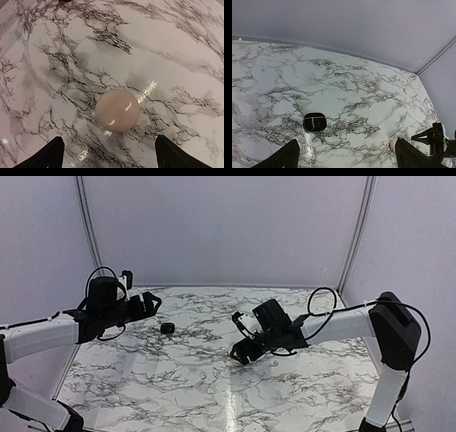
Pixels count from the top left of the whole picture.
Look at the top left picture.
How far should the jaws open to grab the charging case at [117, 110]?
4.9 centimetres
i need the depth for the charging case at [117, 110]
12.5 centimetres
